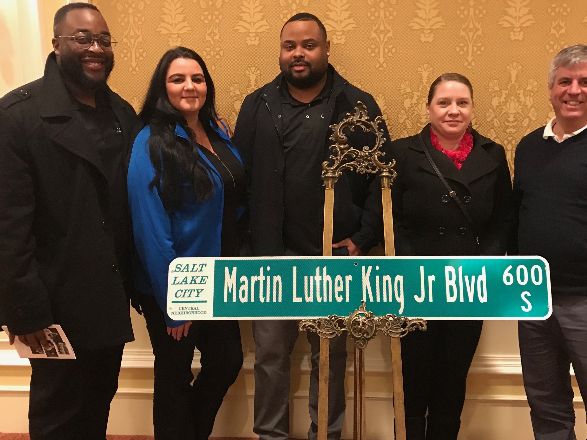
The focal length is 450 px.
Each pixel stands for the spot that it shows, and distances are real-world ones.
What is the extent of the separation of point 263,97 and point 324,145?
1.19ft

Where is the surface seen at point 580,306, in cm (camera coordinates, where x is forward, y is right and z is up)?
(174, 113, -34)

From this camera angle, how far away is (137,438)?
2.48 metres

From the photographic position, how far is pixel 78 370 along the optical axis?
1.70 m

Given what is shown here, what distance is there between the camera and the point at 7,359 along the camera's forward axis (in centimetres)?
247

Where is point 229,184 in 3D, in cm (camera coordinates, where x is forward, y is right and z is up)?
(182, -26, 14)

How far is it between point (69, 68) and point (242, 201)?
84 centimetres

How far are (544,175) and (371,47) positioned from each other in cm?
103

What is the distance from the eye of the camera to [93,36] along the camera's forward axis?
5.31ft

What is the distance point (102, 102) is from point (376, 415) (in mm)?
2025

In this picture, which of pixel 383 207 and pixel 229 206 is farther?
pixel 229 206

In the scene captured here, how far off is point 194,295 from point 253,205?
0.69 m

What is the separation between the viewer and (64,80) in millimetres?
1644

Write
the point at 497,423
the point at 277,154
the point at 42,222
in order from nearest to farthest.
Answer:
the point at 42,222
the point at 277,154
the point at 497,423

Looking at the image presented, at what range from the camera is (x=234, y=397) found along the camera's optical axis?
2443 mm

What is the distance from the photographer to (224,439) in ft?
8.01

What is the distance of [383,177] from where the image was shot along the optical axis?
145 centimetres

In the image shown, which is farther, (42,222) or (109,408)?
(109,408)

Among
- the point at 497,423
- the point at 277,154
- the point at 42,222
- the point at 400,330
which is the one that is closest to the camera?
the point at 400,330

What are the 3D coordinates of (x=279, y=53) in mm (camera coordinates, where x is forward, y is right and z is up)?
(2282, -72, 850)

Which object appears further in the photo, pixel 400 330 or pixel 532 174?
pixel 532 174

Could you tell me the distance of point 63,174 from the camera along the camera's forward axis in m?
1.57

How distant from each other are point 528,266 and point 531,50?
1369mm
